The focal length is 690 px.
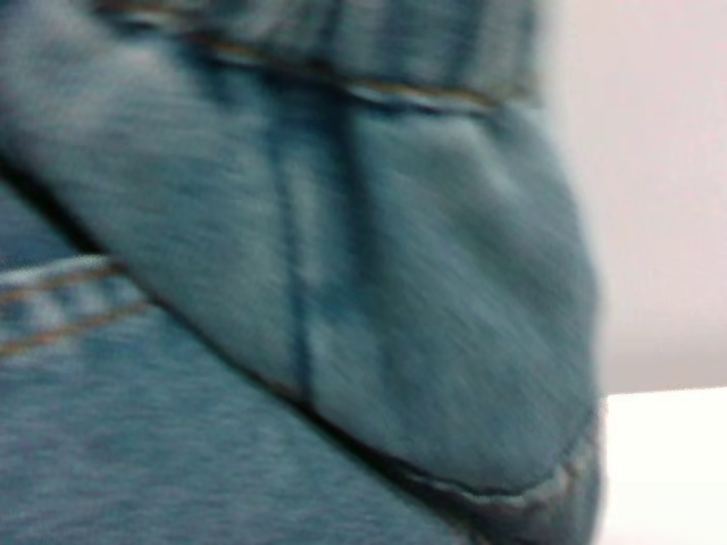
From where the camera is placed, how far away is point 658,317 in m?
0.33

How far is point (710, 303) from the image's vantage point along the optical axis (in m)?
0.31

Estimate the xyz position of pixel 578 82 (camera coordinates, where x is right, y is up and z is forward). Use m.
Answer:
(0.083, 0.077, 0.277)

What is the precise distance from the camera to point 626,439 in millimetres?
310

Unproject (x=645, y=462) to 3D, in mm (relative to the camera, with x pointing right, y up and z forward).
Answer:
(115, -79, 292)

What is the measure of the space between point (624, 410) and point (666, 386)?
0.03 m

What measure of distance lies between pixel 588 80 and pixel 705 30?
4.4cm

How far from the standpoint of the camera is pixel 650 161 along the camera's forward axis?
11.19 inches

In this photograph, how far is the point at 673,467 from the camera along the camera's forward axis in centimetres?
28.4

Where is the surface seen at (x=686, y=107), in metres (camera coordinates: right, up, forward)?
(0.122, 0.064, 0.268)

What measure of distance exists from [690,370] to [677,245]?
7.3cm

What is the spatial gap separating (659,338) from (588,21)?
0.507 feet

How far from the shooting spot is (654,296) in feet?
1.05

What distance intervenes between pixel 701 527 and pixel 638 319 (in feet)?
0.35

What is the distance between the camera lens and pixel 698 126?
271 mm

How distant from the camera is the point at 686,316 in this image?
0.32 meters

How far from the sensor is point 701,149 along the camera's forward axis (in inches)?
10.82

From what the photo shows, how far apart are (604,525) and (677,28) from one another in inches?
7.41
